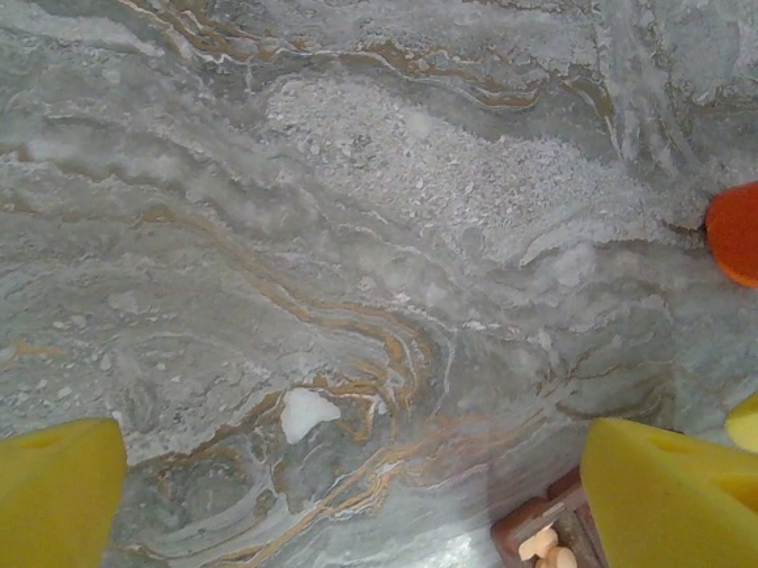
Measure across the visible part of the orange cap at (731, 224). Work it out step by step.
Physical size ≈ 4.4 cm
Opposite edges: (731, 187), (731, 279)
Apparent size = 279 − 187 = 92 px
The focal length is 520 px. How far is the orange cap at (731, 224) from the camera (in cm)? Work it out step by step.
Depth = focal length × physical size ÷ apparent size = 520 × 4.4 ÷ 92 = 24.9 cm
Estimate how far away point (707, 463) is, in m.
0.071
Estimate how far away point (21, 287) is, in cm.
17.4
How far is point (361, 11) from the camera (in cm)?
22.5
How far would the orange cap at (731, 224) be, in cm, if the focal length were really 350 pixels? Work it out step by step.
Depth = focal length × physical size ÷ apparent size = 350 × 4.4 ÷ 92 = 16.7 cm
